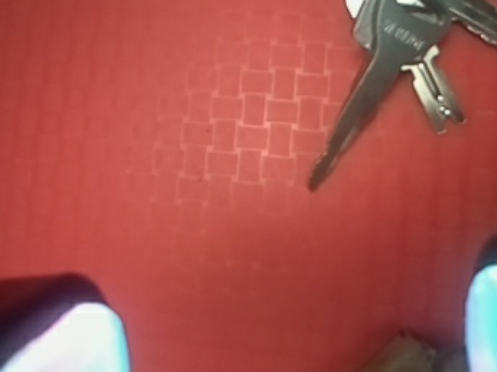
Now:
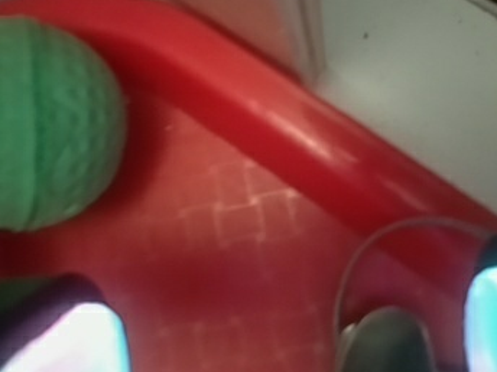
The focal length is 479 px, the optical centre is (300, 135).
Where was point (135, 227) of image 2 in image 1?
out of view
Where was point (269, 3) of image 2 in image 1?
out of view
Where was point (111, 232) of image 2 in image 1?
out of view
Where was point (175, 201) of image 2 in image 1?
out of view
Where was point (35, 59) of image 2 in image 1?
out of view
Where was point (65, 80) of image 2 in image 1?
out of view
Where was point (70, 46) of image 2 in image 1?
out of view
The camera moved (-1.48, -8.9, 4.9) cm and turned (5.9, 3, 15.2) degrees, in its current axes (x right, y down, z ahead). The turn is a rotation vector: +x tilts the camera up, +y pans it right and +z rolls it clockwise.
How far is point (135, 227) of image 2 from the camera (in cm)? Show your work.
In image 1: out of view, so can't triangulate
Depth by eye ~ 10.8 cm
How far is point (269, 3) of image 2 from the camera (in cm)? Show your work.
In image 1: out of view, so can't triangulate
Depth by eye ~ 6.4 cm
